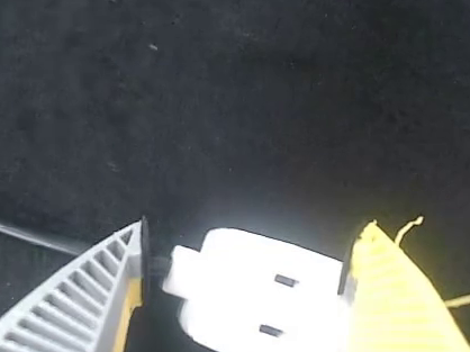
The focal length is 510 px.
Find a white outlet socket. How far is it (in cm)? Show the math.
Position in the image: (268, 304)
Opposite edges: (169, 272), (335, 325)
Apparent size = sqrt((335 - 169)^2 + (325 - 272)^2) = 174 px
True size ≈ 4.3 cm
Depth = focal length * true size / apparent size = 510 * 4.3 / 174 = 12.6 cm
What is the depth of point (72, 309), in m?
0.098
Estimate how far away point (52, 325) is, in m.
0.096
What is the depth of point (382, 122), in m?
0.159
